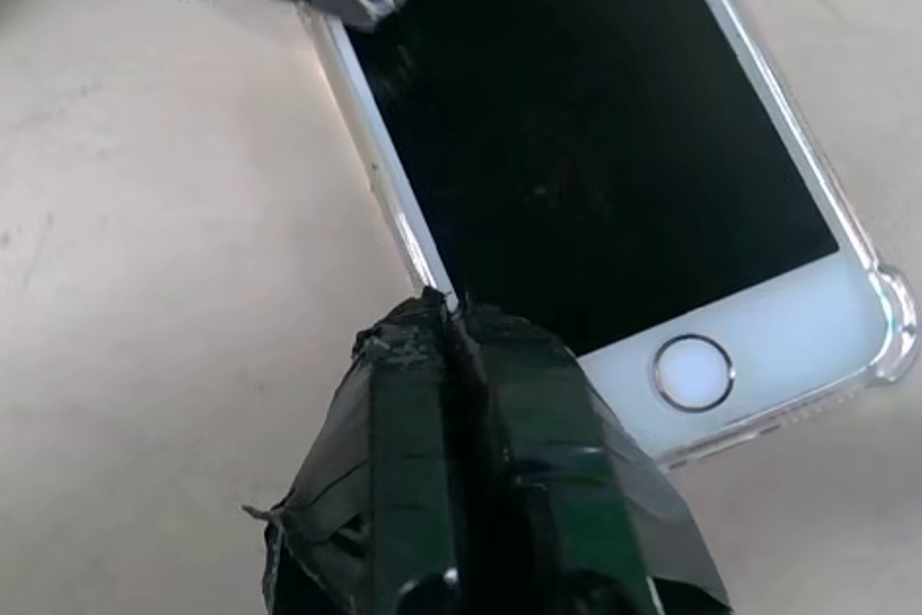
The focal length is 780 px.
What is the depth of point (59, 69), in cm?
12.7
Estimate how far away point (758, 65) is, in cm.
11.1
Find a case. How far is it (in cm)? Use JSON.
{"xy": [341, 65], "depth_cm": 11.4}
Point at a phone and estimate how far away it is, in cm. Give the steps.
Position in the image: (594, 163)
Edge pixels: (403, 246), (750, 41)
Apparent size = √((750 − 403)² + (246 − 41)²) = 403 px
Physical size ≈ 5.9 cm
Depth = focal length × physical size ÷ apparent size = 780 × 5.9 ÷ 403 = 11.4 cm
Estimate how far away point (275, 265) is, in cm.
11.5
